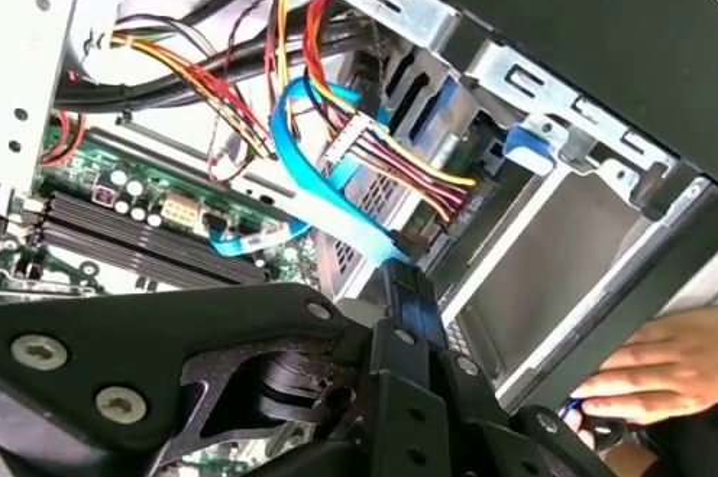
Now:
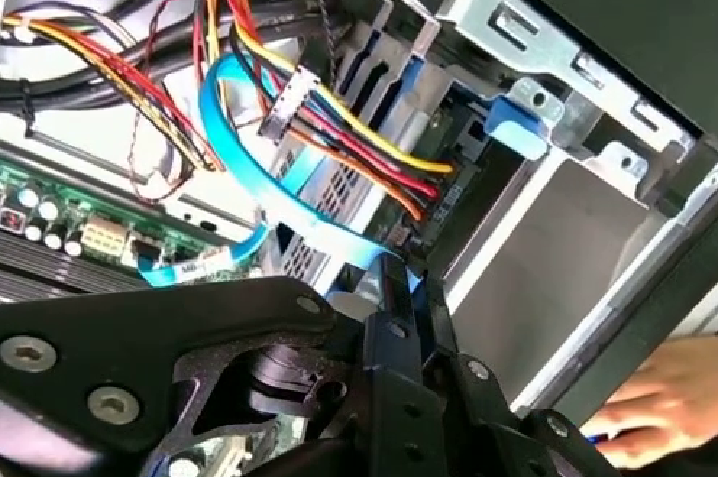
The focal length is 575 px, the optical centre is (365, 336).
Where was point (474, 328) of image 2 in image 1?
[494, 300]
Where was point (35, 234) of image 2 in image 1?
[123, 208]
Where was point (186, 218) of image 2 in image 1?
[248, 193]
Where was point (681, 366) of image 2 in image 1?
[698, 338]
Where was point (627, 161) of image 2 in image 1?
[621, 173]
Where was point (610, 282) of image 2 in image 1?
[607, 269]
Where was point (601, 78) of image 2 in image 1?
[595, 116]
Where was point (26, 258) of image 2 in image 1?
[115, 227]
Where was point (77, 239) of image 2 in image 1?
[158, 212]
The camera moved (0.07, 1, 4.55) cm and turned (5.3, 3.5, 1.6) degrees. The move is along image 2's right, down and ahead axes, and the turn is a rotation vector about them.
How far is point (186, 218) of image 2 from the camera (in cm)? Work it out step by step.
Match in image 1: (248, 193)
Lens distortion: small
With the camera's turn undone = (248, 193) rotated by (-5.3, -3.5, -1.6) degrees = (210, 250)
Parallax in y = 250 - 218 = 32 px
Pixels from centre = 250 - 336 = -86 px
Depth = (focal length × move down - pixels from centre × move ahead) / parallax = (575 × 1 - (-86) × 4.55) / 32 = (575 - (-391.3)) / 32 = 966.3 / 32 = 30.2 cm
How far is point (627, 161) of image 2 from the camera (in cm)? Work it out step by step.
Match in image 1: (621, 173)
Lens distortion: small
With the camera's turn undone = (621, 173) rotated by (-5.3, -3.5, -1.6) degrees = (571, 226)
Parallax in y = 226 - 161 = 65 px
Pixels from centre = 226 - 336 = -110 px
Depth = (focal length × move down - pixels from centre × move ahead) / parallax = (575 × 1 - (-110) × 4.55) / 65 = (575 - (-500.5)) / 65 = 1075.5 / 65 = 16.5 cm
